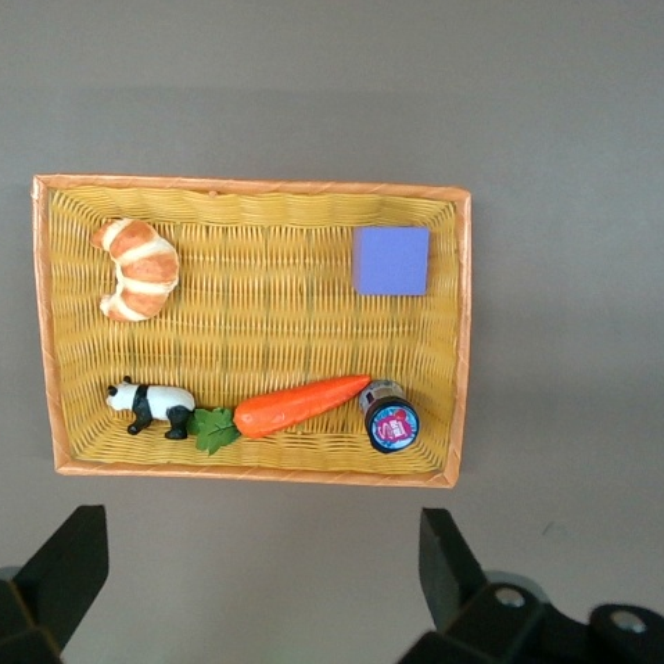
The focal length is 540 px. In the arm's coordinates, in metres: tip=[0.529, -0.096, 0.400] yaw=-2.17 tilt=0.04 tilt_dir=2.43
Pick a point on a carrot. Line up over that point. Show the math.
Carrot: pixel (262, 415)
Where the gripper would land: (289, 346)
Gap right in the picture ≈ -0.027 m
Gap up in the picture ≈ -0.063 m
Picture right, in the arm's axes = (cos(yaw), sin(yaw)) = (cos(-2.17), sin(-2.17)) = (-0.564, -0.826)
Picture up, in the arm's axes = (-sin(yaw), cos(yaw)) = (0.826, -0.564)
Move = gap right * picture right + gap up * picture up = -0.027 * (-0.564, -0.826) + (-0.063) * (0.826, -0.564) = (-0.037, 0.058) m
Target = tip + move = (0.529, -0.096) + (-0.037, 0.058) = (0.492, -0.038) m
Length of the move = sqrt((-0.037)^2 + 0.058^2) = 0.069 m
Already lined up (within 0.02 m)? 0.069 >= 0.02, so no
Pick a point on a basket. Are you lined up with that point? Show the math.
Basket: pixel (262, 316)
Where the gripper would land: (289, 346)
Gap right in the picture ≈ -0.026 m
Gap up in the picture ≈ 0.032 m
Picture right, in the arm's axes = (cos(yaw), sin(yaw)) = (cos(-2.17), sin(-2.17)) = (-0.564, -0.826)
Picture up, in the arm's axes = (-sin(yaw), cos(yaw)) = (0.826, -0.564)
Move = gap right * picture right + gap up * picture up = -0.026 * (-0.564, -0.826) + 0.032 * (0.826, -0.564) = (0.041, 0.003) m
Target = tip + move = (0.529, -0.096) + (0.041, 0.003) = (0.570, -0.093) m
Length of the move = sqrt(0.041^2 + 0.003^2) = 0.041 m
Lined up (within 0.02 m)? 0.041 >= 0.02, so no
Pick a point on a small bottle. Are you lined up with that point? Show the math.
Small bottle: pixel (390, 415)
Where the gripper would land: (289, 346)
Gap right in the picture ≈ 0.091 m
Gap up in the picture ≈ -0.050 m
Picture right, in the arm's axes = (cos(yaw), sin(yaw)) = (cos(-2.17), sin(-2.17)) = (-0.564, -0.826)
Picture up, in the arm's axes = (-sin(yaw), cos(yaw)) = (0.826, -0.564)
Move = gap right * picture right + gap up * picture up = 0.091 * (-0.564, -0.826) + (-0.050) * (0.826, -0.564) = (-0.093, -0.047) m
Target = tip + move = (0.529, -0.096) + (-0.093, -0.047) = (0.436, -0.143) m
Length of the move = sqrt((-0.093)^2 + (-0.047)^2) = 0.104 m
Lined up (within 0.02 m)? 0.104 >= 0.02, so no
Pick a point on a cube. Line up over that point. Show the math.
Cube: pixel (390, 265)
Where the gripper would land: (289, 346)
Gap right in the picture ≈ 0.093 m
Gap up in the picture ≈ 0.083 m
Picture right, in the arm's axes = (cos(yaw), sin(yaw)) = (cos(-2.17), sin(-2.17)) = (-0.564, -0.826)
Picture up, in the arm's axes = (-sin(yaw), cos(yaw)) = (0.826, -0.564)
Move = gap right * picture right + gap up * picture up = 0.093 * (-0.564, -0.826) + 0.083 * (0.826, -0.564) = (0.016, -0.124) m
Target = tip + move = (0.529, -0.096) + (0.016, -0.124) = (0.545, -0.220) m
Length of the move = sqrt(0.016^2 + (-0.124)^2) = 0.125 m
Already lined up (within 0.02 m)? 0.125 >= 0.02, so no
